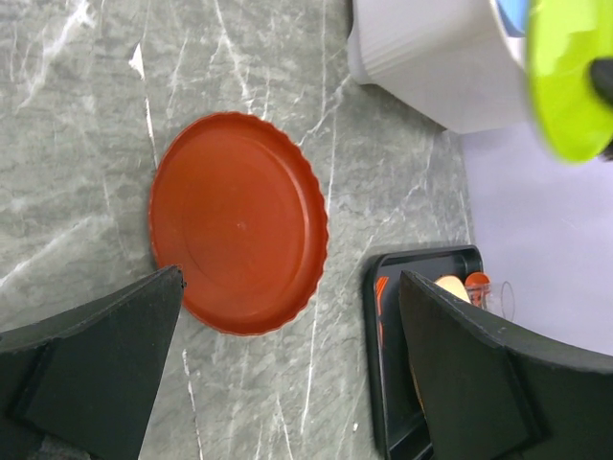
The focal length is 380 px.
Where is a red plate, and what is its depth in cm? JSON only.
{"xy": [237, 210], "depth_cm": 30.5}
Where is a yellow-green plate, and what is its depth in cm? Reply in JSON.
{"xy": [569, 31], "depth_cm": 23.0}
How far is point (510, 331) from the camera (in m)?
0.086
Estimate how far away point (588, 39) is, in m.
0.244
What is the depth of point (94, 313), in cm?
9.4
